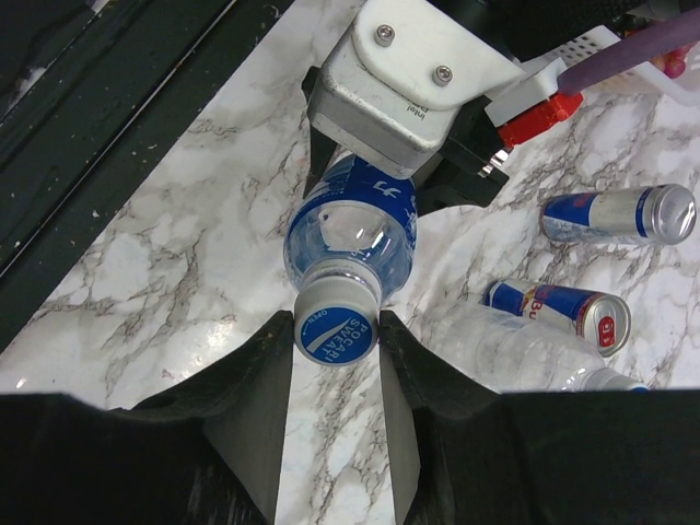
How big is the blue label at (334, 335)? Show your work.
Real size ≈ 2.4 cm
Opposite edges: (301, 335), (372, 335)
Apparent size = 372 - 301 = 71 px
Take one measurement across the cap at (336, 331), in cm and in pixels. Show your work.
Real size ≈ 3.2 cm
Opposite edges: (336, 276), (336, 365)
Apparent size = 365 - 276 = 89 px
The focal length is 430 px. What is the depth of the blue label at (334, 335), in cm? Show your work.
Depth = focal length * real size / apparent size = 430 * 2.4 / 71 = 14.5 cm
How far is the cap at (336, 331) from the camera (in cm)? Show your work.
Depth = focal length * real size / apparent size = 430 * 3.2 / 89 = 15.5 cm
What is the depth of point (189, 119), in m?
0.357
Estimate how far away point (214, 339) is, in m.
0.374
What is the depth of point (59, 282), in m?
0.335
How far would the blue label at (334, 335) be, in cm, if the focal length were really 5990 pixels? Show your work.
Depth = focal length * real size / apparent size = 5990 * 2.4 / 71 = 202.5 cm
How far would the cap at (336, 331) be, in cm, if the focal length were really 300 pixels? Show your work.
Depth = focal length * real size / apparent size = 300 * 3.2 / 89 = 10.8 cm
